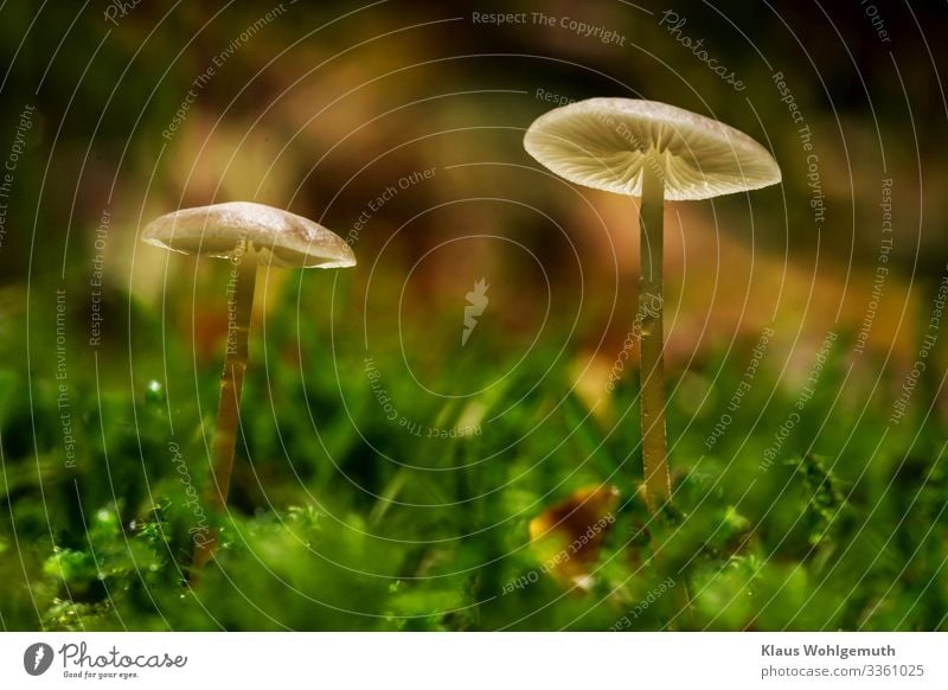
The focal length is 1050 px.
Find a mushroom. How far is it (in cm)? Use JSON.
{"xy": [655, 177], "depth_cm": 12.7}
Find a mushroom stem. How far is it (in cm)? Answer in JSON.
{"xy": [652, 342], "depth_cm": 12.4}
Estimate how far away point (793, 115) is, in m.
0.14
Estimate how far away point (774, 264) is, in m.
0.14
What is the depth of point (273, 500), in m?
0.13
